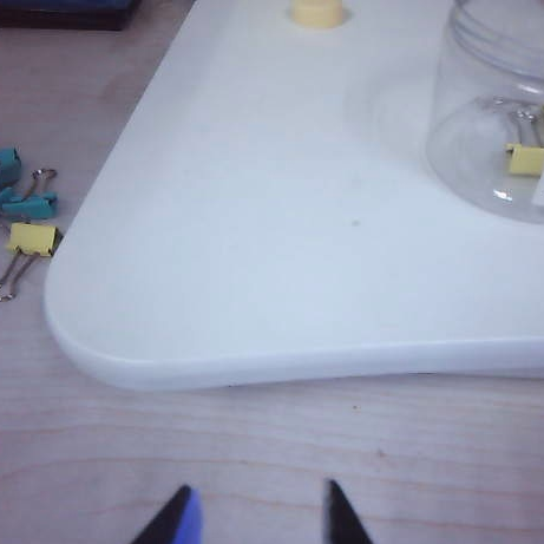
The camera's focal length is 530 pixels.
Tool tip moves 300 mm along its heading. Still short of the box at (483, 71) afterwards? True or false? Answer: false
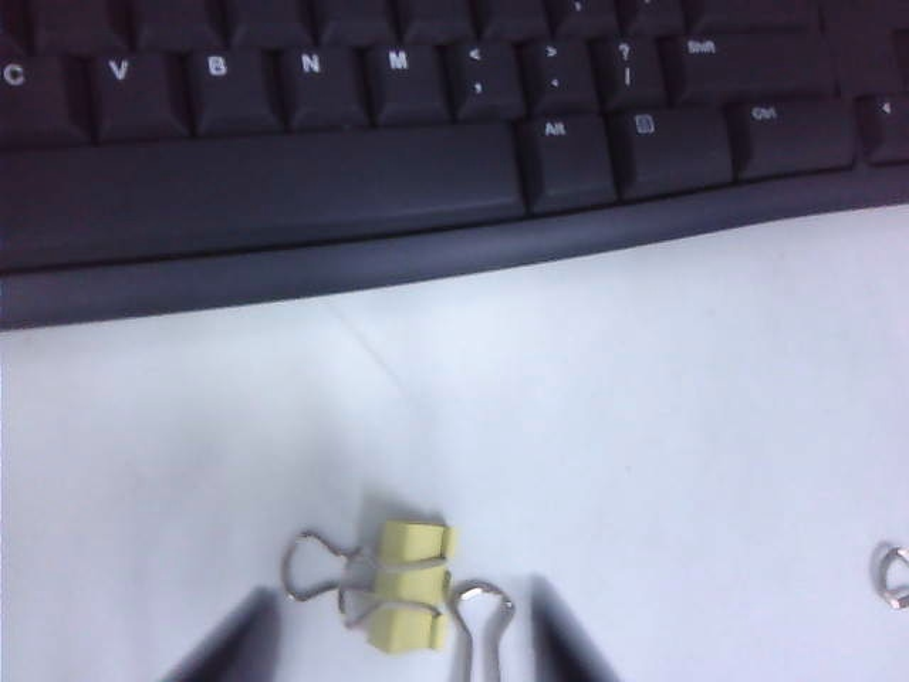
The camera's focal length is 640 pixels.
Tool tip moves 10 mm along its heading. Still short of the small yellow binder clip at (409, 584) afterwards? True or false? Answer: true
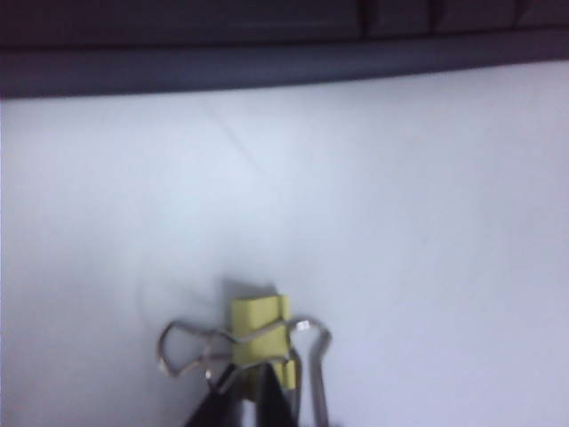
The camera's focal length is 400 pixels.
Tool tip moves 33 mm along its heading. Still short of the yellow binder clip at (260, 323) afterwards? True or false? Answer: false
